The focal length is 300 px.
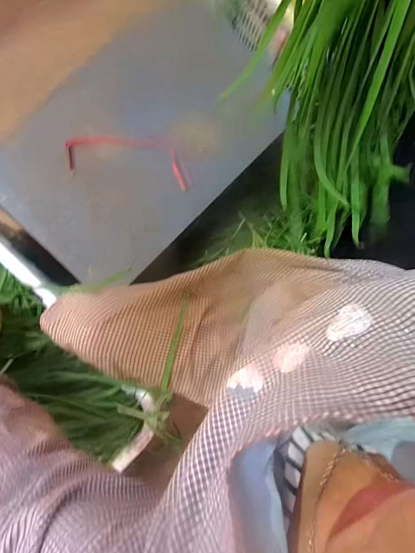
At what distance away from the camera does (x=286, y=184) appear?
42.8 cm

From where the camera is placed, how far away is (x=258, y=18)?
2.258 ft

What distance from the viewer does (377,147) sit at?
398 millimetres

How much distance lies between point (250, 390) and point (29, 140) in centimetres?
62.4

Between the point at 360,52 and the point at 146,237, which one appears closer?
the point at 360,52

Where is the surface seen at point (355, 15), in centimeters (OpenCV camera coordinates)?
(13.8, -24.2, 27.7)

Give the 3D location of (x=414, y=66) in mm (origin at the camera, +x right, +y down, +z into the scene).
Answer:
(237, -240, 341)

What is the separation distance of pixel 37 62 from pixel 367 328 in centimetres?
118.8

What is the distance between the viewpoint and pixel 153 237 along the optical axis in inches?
24.19

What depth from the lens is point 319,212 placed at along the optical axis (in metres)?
0.455

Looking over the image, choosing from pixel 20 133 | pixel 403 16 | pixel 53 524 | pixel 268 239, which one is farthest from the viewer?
pixel 268 239

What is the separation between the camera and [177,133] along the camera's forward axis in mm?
612

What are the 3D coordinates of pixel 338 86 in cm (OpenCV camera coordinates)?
(14.6, -21.2, 33.4)

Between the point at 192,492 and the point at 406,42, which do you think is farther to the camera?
the point at 406,42

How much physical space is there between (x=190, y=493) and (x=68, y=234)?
52.1 centimetres

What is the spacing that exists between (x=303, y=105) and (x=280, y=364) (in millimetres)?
304

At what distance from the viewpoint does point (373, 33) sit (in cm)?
28.8

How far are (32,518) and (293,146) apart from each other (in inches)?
20.10

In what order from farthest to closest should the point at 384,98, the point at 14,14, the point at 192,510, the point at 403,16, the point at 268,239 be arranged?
the point at 14,14 → the point at 268,239 → the point at 384,98 → the point at 403,16 → the point at 192,510

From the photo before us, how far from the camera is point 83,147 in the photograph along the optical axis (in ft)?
1.999

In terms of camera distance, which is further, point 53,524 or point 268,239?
point 268,239

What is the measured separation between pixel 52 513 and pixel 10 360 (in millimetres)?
323

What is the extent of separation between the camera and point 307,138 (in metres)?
0.381
